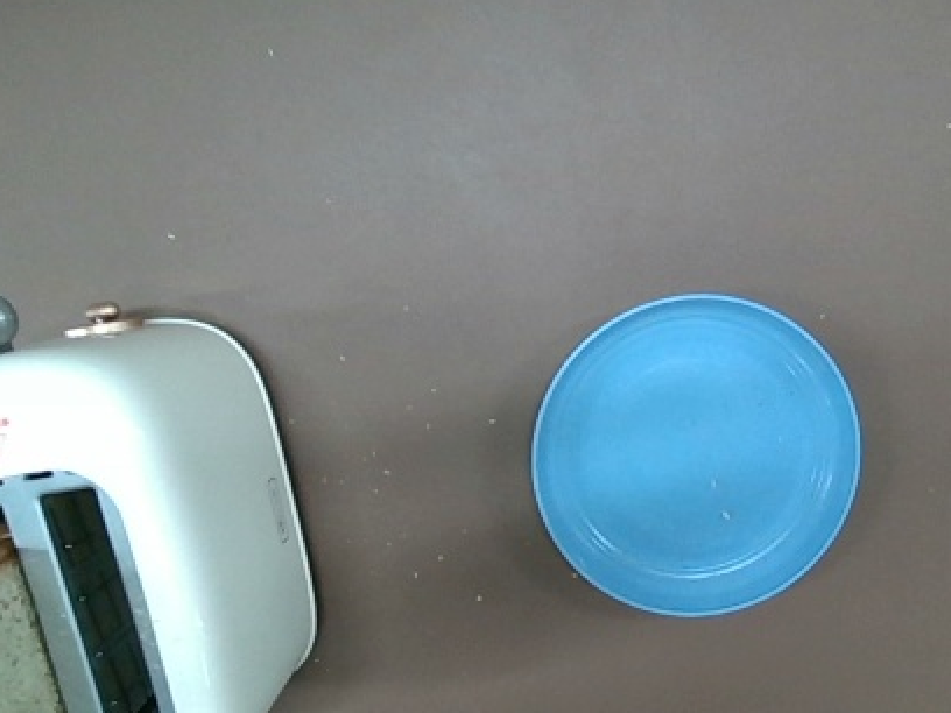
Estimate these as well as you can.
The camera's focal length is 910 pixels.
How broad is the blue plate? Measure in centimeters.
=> 20 centimeters
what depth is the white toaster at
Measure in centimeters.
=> 39 centimeters
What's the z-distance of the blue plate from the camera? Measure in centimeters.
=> 56 centimeters
